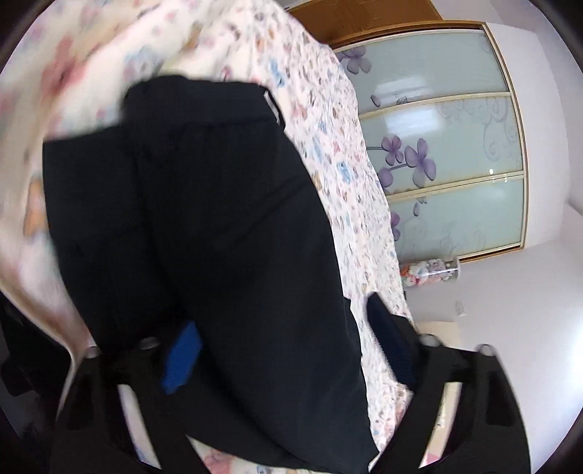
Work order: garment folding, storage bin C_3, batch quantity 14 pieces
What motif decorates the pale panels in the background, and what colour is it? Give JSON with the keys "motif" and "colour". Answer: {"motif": "flowers", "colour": "purple"}
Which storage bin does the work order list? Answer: C_3
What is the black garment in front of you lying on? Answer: A light fabric with a multicoloured print
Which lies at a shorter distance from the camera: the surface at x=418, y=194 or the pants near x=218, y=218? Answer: the pants near x=218, y=218
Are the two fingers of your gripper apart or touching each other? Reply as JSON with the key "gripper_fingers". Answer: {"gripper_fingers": "apart"}
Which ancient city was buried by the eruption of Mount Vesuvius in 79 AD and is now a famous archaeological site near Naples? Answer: The city was Pompeii.
